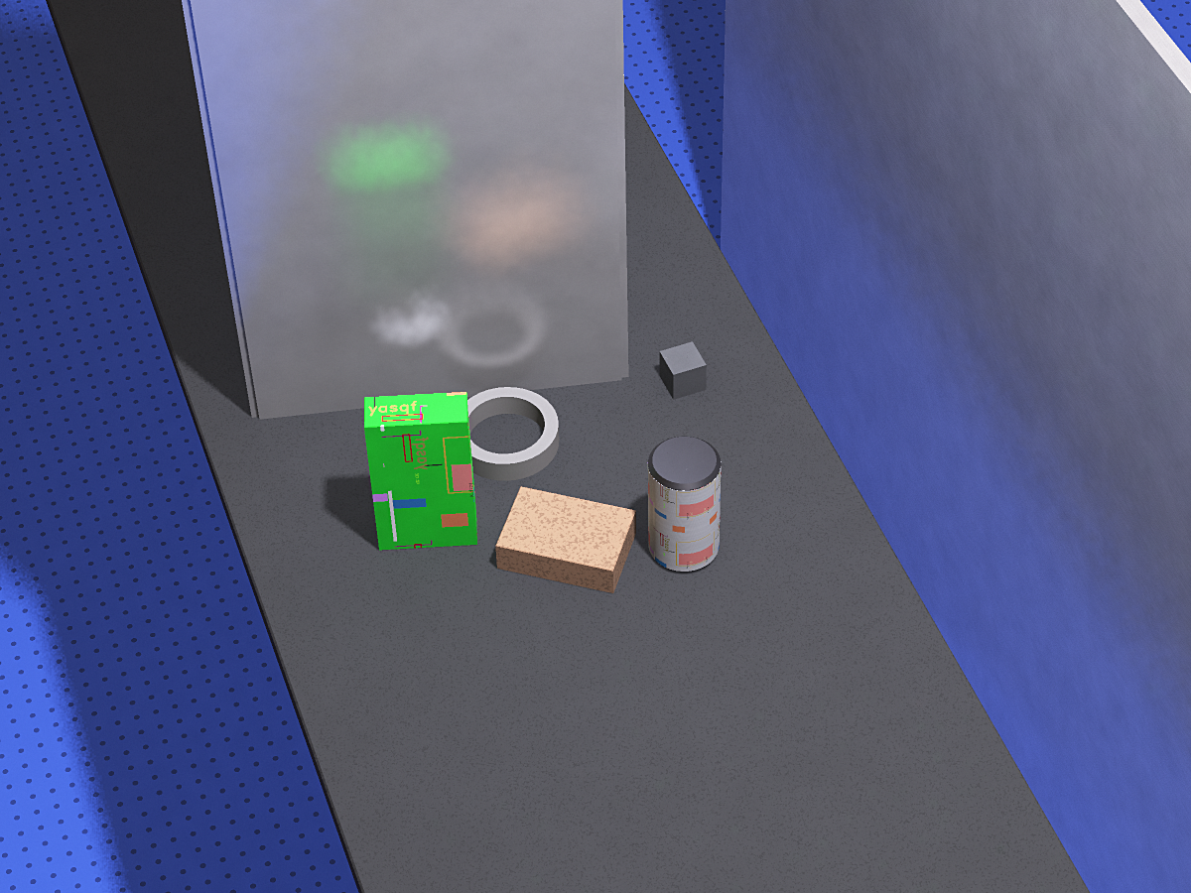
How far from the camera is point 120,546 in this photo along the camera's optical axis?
138.44 inches

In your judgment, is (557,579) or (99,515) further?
(99,515)

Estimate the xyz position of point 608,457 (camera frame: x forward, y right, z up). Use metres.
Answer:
(2.550, 0.013, -0.011)

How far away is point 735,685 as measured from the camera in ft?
7.75

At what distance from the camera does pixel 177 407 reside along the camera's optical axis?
3.69 meters

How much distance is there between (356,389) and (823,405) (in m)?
1.09

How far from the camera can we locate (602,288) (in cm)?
252.5

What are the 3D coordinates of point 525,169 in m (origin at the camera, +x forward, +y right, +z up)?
(2.403, -0.064, 0.252)

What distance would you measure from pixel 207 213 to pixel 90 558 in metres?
0.85

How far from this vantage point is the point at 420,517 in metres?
2.44

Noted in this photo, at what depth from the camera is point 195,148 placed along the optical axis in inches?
113.09

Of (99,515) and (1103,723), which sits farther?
(99,515)

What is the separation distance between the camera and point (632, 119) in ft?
9.48

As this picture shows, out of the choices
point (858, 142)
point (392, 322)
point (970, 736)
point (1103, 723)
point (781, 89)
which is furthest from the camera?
point (781, 89)

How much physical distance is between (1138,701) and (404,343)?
2.842 feet

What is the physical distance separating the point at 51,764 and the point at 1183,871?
1.39 metres

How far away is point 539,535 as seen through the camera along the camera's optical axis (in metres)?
2.44

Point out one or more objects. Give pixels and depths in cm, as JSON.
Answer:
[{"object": "can", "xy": [684, 503], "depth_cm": 237.5}, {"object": "cube", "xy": [683, 370], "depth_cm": 257.9}]
